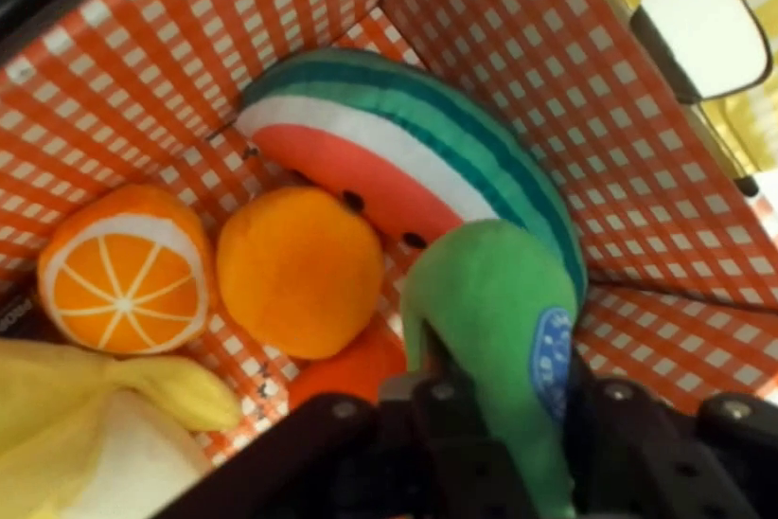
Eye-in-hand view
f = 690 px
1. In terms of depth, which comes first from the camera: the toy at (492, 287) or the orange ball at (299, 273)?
the toy
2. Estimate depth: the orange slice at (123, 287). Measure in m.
0.21 m
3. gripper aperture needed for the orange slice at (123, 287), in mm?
52 mm
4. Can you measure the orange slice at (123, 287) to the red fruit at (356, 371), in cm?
8 cm
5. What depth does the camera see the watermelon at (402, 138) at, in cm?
20 cm
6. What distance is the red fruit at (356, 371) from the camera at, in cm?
22 cm
